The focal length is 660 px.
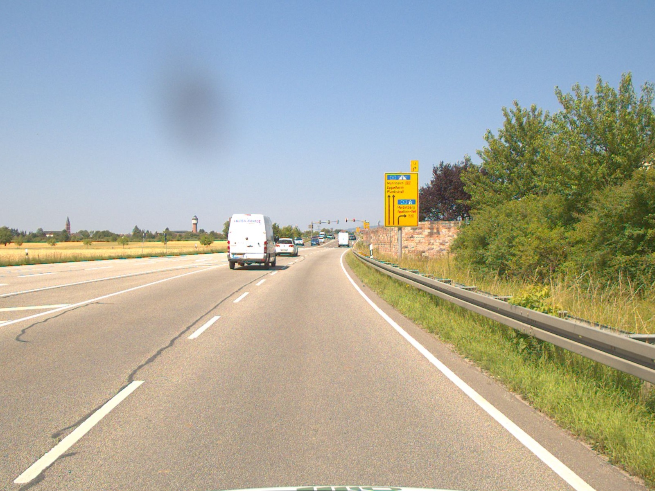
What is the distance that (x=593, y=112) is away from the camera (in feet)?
68.1

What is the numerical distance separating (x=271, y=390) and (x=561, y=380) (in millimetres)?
2957

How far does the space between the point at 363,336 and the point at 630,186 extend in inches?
266

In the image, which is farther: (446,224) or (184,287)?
(446,224)

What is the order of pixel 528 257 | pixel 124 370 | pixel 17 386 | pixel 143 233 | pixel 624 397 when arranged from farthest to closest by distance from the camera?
pixel 143 233 → pixel 528 257 → pixel 124 370 → pixel 17 386 → pixel 624 397

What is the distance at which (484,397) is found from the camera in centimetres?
659

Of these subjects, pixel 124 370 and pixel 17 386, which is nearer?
pixel 17 386

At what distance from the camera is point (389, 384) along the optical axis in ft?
23.4

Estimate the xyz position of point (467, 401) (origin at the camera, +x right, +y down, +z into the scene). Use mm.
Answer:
(1372, 1458, 6526)

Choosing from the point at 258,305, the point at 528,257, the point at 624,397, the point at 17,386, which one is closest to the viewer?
the point at 624,397

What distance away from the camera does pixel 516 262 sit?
20.6 meters

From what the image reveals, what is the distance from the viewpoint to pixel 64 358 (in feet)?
27.3

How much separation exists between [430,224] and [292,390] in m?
34.6

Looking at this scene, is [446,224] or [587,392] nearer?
[587,392]

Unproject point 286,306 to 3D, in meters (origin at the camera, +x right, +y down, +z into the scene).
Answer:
(-0.94, 1.35, 15.33)

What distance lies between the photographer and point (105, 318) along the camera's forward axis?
1251cm

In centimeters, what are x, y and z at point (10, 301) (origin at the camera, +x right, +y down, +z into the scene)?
(-736, 125, 1523)

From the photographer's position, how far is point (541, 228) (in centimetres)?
1975

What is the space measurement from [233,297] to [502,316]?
9.80 metres

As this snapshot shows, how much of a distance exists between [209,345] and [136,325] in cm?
270

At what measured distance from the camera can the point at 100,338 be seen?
9.92m

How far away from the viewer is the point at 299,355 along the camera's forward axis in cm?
891

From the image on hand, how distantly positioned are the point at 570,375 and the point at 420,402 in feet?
5.55
